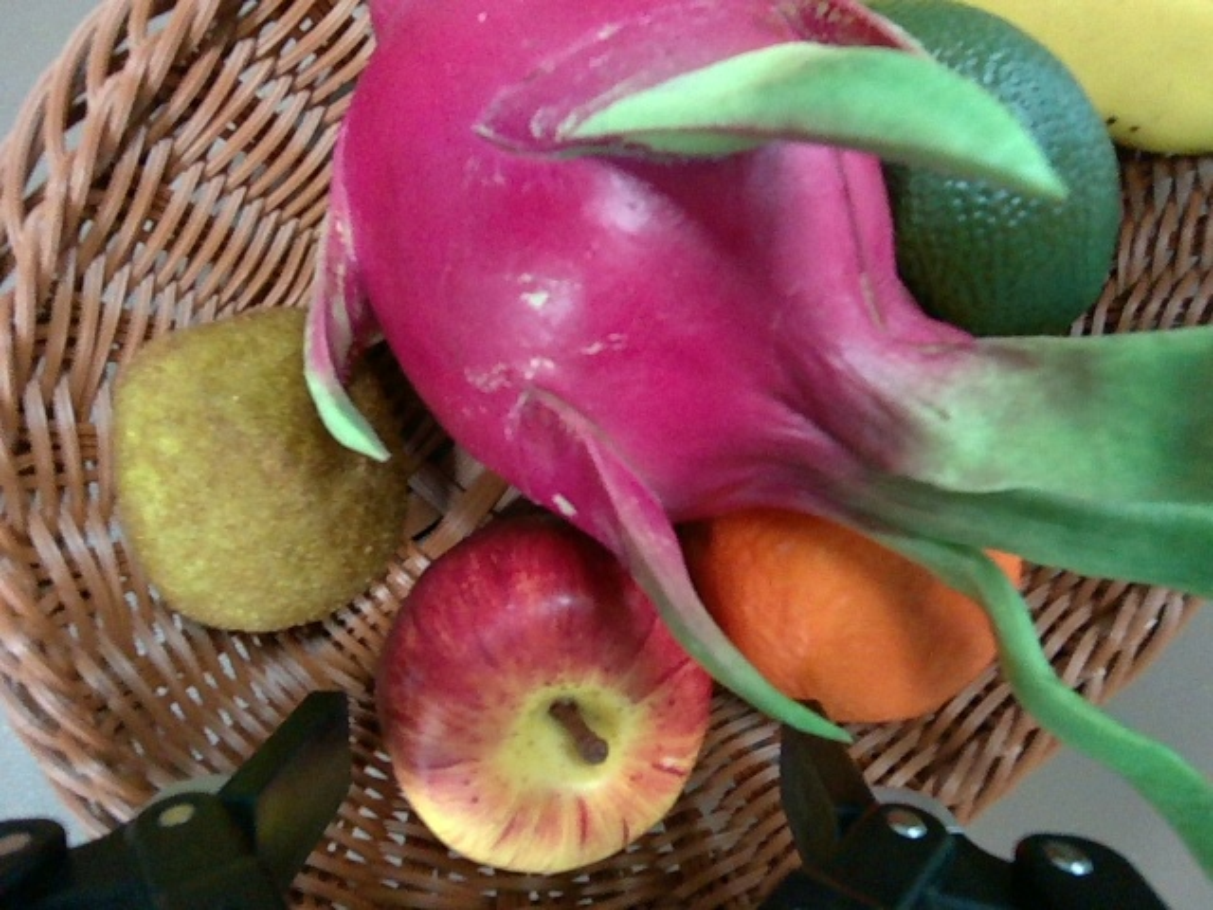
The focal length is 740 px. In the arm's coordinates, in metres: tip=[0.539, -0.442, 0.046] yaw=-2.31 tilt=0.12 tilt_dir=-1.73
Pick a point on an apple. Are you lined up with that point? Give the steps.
Apple: pixel (541, 702)
Where the gripper would land: (566, 740)
Gap right in the picture ≈ -0.006 m
Gap up in the picture ≈ 0.018 m
Picture right, in the arm's axes = (cos(yaw), sin(yaw)) = (cos(-2.31), sin(-2.31)) = (-0.674, -0.739)
Picture up, in the arm's axes = (-sin(yaw), cos(yaw)) = (0.739, -0.674)
Move = gap right × picture right + gap up × picture up = -0.006 × (-0.674, -0.739) + 0.018 × (0.739, -0.674) = (0.017, -0.008) m
New position = tip + move = (0.539, -0.442) + (0.017, -0.008) = (0.556, -0.450) m
Distance to move = √(0.017² + (-0.008)²) = 0.019 m
Lined up (within 0.02 m)? 0.019 < 0.02, so yes
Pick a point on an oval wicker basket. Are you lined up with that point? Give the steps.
Oval wicker basket: pixel (165, 152)
Where the gripper would land: (566, 740)
Gap right in the picture ≈ -0.079 m
Gap up in the picture ≈ 0.128 m
Picture right, in the arm's axes = (cos(yaw), sin(yaw)) = (cos(-2.31), sin(-2.31)) = (-0.674, -0.739)
Picture up, in the arm's axes = (-sin(yaw), cos(yaw)) = (0.739, -0.674)
Move = gap right × picture right + gap up × picture up = -0.079 × (-0.674, -0.739) + 0.128 × (0.739, -0.674) = (0.148, -0.028) m
New position = tip + move = (0.539, -0.442) + (0.148, -0.028) = (0.687, -0.470) m
Distance to move = √(0.148² + (-0.028)²) = 0.151 m
Lined up (within 0.02 m)? 0.151 ≥ 0.02, so no
